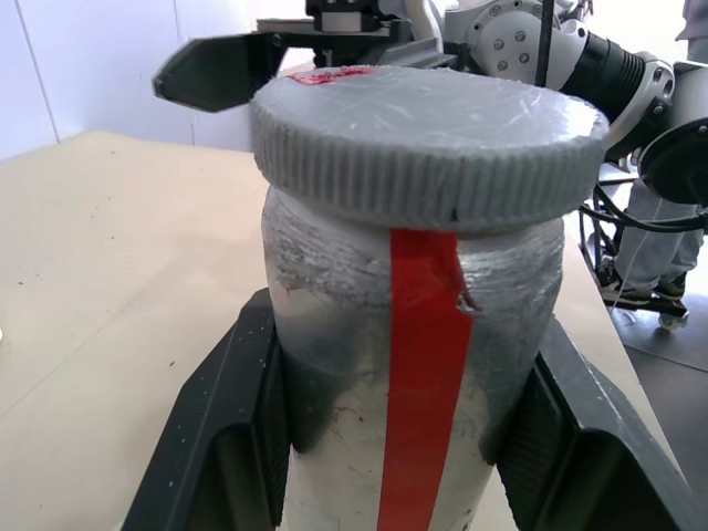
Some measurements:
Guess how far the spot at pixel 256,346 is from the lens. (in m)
About 0.068 m
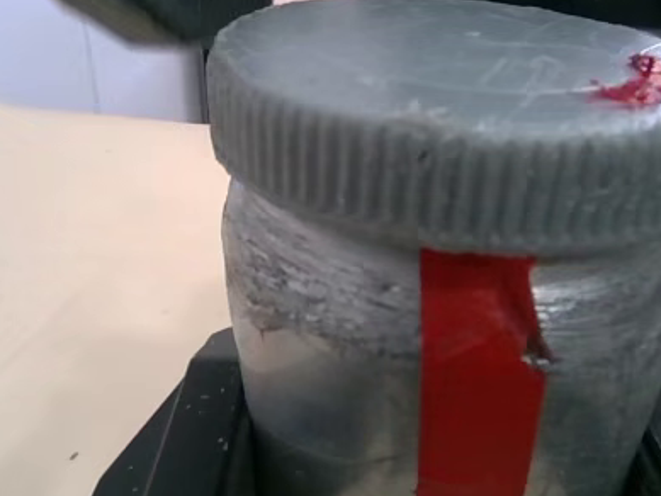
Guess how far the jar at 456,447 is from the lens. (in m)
About 0.056 m
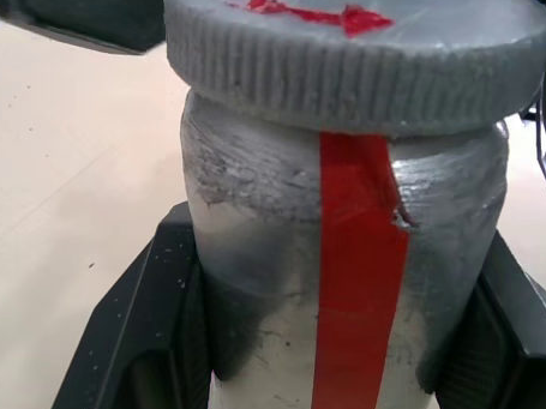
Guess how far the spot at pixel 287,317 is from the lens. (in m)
About 0.061 m
